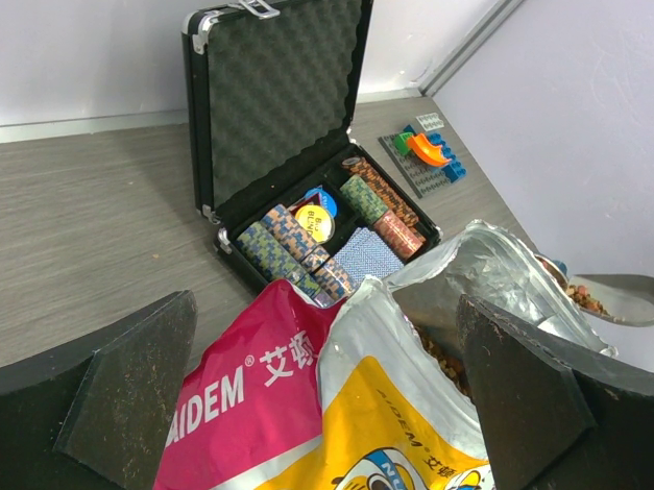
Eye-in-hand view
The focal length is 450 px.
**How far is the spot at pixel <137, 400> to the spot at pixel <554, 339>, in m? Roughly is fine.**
approx. 0.10 m

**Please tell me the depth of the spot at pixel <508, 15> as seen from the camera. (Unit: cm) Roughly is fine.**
approx. 83 cm

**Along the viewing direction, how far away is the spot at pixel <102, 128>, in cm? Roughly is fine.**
approx. 52 cm

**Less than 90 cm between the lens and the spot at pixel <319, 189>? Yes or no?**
yes

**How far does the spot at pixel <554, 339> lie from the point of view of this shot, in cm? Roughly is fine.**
approx. 10 cm

